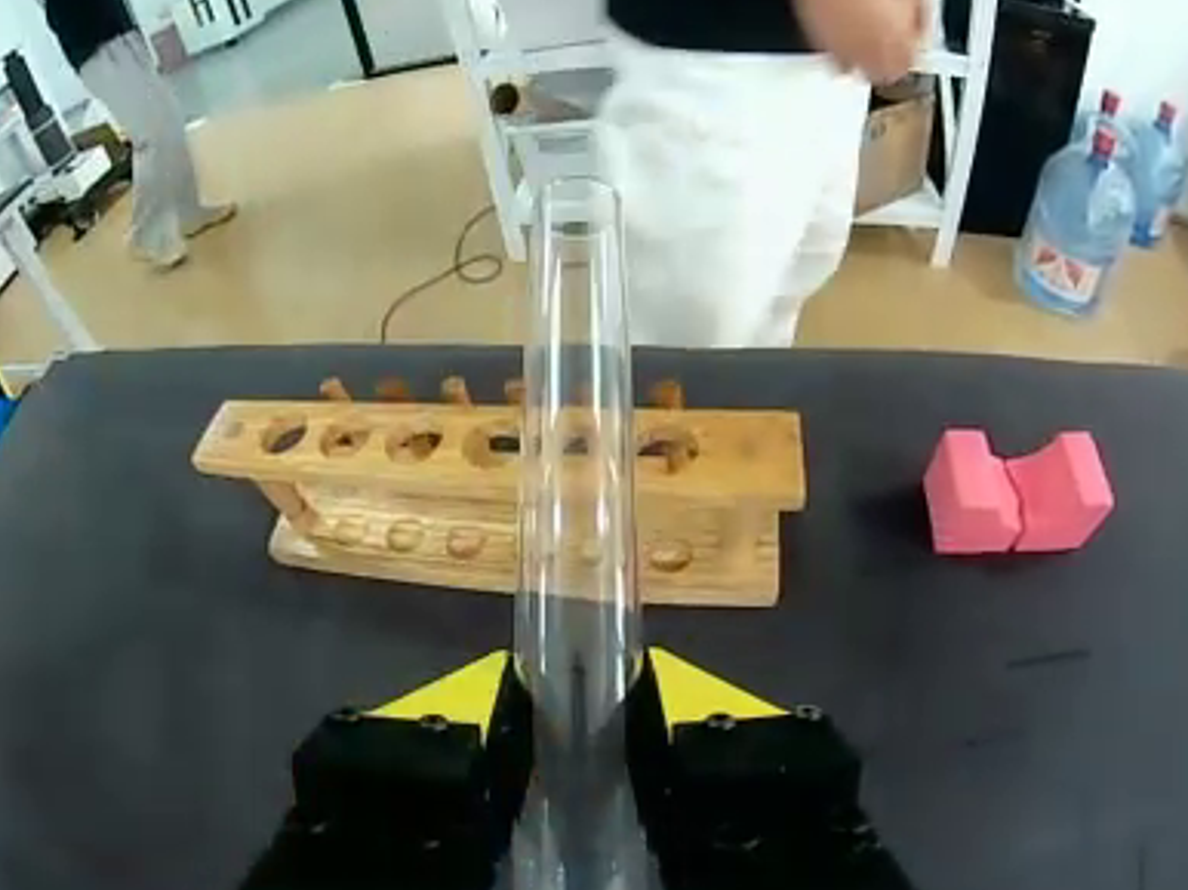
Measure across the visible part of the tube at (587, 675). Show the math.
True span ≈ 1.9 cm
Edge pixels: (521, 675), (635, 675)
Apparent span = 635 - 521 = 114 px
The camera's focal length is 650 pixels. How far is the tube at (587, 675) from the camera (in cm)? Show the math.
Distance = focal length · true span / apparent span = 650 · 1.9 / 114 = 10.8 cm
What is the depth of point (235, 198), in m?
2.360
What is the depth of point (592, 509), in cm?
11.2
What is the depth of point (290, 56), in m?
3.203
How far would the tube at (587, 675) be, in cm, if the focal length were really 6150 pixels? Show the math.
Distance = focal length · true span / apparent span = 6150 · 1.9 / 114 = 102.5 cm
